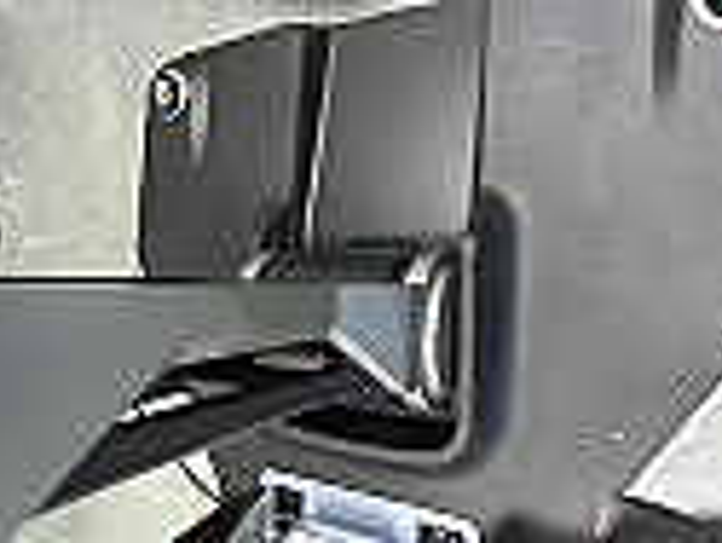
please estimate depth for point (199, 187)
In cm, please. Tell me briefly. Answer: 58.8 centimetres from the camera.
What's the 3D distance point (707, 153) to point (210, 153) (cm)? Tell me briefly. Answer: Close to 46.6 centimetres.
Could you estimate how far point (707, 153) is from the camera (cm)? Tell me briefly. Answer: Depth: 35.7 centimetres.
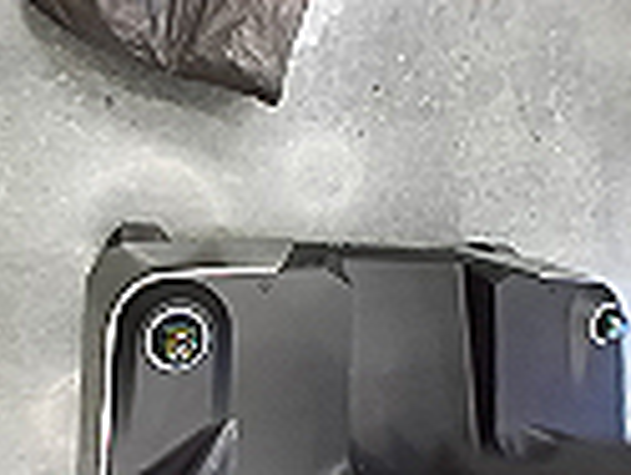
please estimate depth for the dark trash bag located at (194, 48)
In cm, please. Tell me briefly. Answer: 49.9 centimetres from the camera.
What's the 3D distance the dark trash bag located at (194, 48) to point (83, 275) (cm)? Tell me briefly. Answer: Close to 34.2 centimetres.
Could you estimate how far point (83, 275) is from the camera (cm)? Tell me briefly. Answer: Depth: 61.8 centimetres.
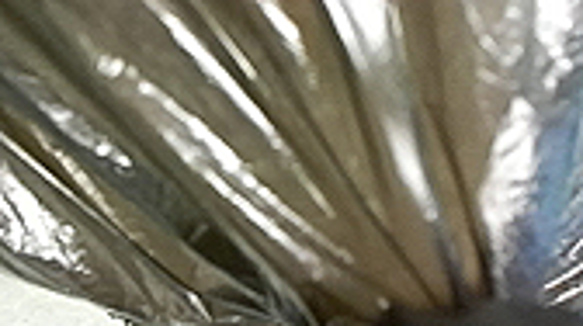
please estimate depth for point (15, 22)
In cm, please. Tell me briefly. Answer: 10.5 centimetres from the camera.
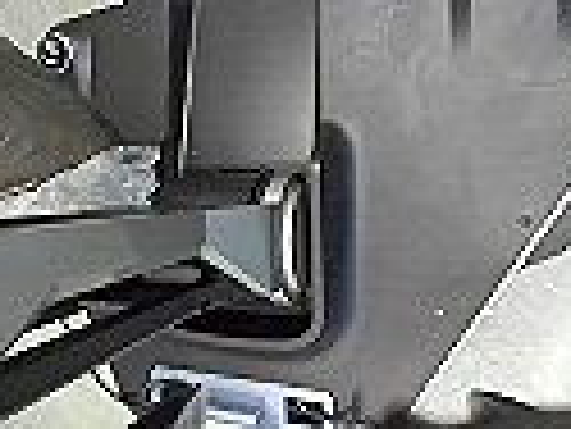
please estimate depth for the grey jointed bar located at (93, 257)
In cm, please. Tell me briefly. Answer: 18.1 centimetres from the camera.
